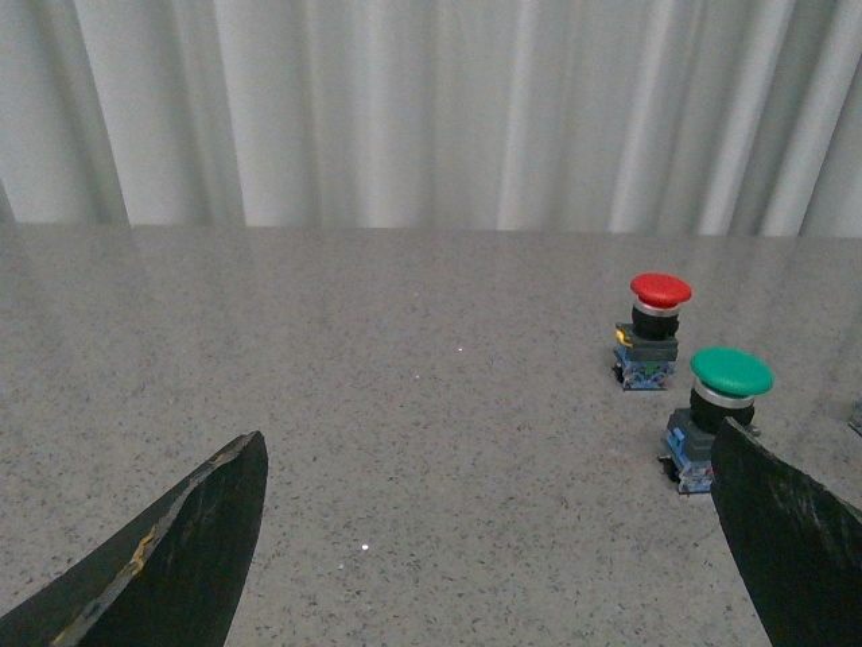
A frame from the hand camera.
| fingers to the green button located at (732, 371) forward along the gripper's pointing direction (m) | 0.14 |
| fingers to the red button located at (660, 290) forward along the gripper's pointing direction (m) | 0.24 |
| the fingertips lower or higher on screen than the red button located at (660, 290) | lower |
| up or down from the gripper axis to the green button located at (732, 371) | down |
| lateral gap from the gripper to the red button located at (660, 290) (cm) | 14 right |
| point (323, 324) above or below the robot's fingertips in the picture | above |
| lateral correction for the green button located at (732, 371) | right |
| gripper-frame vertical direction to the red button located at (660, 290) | down |
